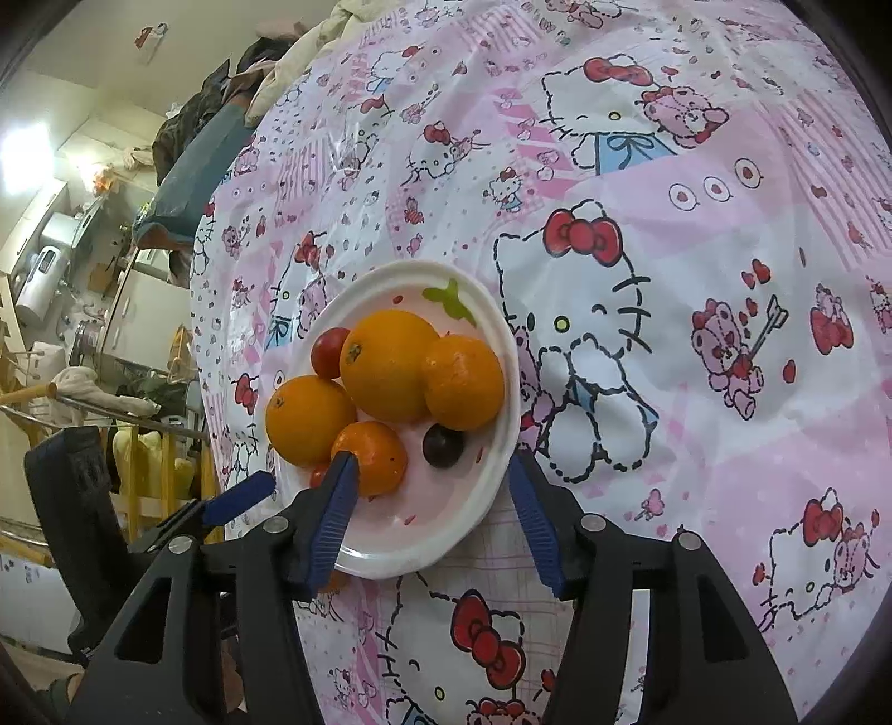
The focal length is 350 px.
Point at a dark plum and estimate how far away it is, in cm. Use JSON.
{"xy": [444, 445], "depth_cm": 17.5}
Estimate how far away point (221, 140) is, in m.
0.476
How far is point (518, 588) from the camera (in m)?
0.134
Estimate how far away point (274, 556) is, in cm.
6.5
